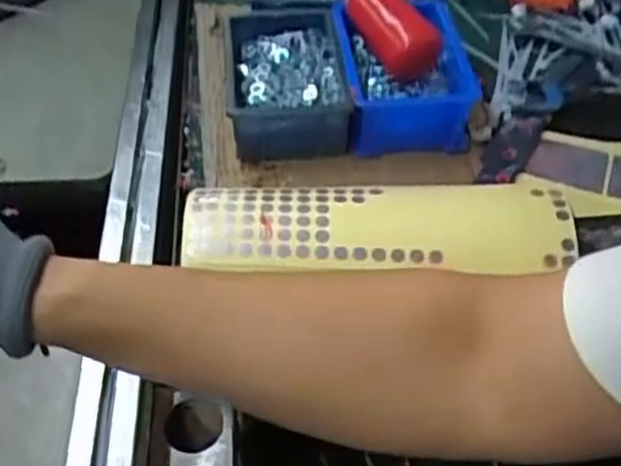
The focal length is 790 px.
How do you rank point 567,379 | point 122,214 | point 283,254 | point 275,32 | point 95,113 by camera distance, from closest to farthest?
1. point 567,379
2. point 283,254
3. point 122,214
4. point 275,32
5. point 95,113

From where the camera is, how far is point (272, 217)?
551 millimetres

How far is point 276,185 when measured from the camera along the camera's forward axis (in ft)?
1.96

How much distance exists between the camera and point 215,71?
0.68 m

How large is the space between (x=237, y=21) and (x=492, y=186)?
0.27 meters

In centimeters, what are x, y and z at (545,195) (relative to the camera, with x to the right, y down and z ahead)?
(17.3, -2.7, 58.4)

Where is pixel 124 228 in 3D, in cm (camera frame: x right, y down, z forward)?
(-14.3, -0.3, 60.2)

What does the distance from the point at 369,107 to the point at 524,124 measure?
16.1 centimetres

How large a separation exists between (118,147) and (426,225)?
0.27 meters

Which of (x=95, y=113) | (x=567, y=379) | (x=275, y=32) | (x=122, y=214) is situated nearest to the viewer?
(x=567, y=379)

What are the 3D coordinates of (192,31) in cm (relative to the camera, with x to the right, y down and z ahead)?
(-11.4, -19.4, 75.3)

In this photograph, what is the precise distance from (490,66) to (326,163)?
0.879 feet

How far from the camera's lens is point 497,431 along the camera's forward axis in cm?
34.5

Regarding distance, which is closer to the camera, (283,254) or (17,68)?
(283,254)

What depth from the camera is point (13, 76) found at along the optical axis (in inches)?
30.09

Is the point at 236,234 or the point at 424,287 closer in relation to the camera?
the point at 424,287

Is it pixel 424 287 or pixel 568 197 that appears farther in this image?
pixel 568 197

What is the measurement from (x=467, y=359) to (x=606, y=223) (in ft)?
0.94

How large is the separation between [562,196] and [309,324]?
309 mm

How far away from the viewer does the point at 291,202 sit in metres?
0.57

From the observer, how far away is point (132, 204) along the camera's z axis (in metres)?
0.62

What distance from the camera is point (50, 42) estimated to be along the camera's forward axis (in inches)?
30.55

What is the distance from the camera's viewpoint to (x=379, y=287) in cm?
36.0
